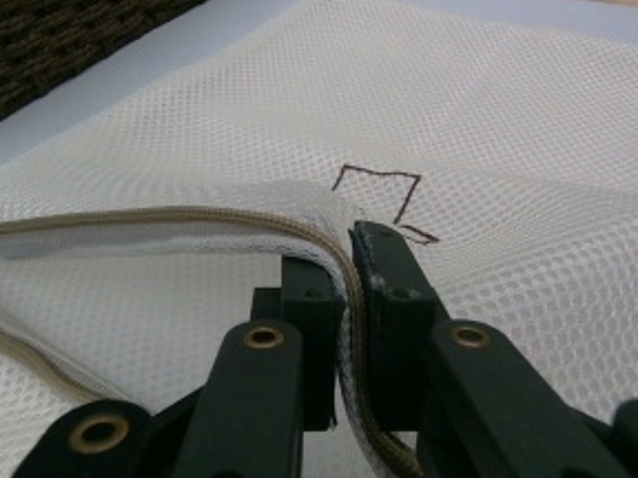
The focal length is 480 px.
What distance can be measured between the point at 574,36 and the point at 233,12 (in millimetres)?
232

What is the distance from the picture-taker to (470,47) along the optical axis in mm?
296

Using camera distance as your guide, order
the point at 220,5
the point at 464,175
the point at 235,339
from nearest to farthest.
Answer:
1. the point at 235,339
2. the point at 464,175
3. the point at 220,5

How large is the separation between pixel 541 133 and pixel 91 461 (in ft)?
0.761

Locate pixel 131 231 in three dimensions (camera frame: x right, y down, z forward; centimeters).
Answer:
(-6.2, -0.3, 15.9)

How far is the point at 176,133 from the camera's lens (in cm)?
24.3

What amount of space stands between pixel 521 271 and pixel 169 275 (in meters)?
0.118

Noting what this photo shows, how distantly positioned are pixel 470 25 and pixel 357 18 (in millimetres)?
75

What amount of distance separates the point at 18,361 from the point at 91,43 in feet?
0.761

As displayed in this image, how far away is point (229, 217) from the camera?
12.8cm

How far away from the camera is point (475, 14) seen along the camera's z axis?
33.6 centimetres

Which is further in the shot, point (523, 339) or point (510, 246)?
point (510, 246)

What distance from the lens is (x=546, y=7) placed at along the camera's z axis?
1.108 feet

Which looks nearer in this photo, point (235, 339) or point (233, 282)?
point (235, 339)

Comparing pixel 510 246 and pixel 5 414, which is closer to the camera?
pixel 5 414

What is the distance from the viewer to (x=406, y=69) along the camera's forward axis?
0.280 m

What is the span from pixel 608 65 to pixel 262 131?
0.196 m

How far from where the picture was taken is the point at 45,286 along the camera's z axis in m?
0.168

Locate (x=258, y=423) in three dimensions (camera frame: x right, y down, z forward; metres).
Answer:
(-0.007, 0.022, 0.056)

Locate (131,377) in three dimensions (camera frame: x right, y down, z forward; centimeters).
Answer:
(-5.5, 4.1, 14.0)

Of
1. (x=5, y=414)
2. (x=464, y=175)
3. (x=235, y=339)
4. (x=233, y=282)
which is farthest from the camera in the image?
(x=464, y=175)

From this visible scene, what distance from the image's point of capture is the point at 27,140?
25.0cm

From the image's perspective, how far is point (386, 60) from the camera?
28.8cm
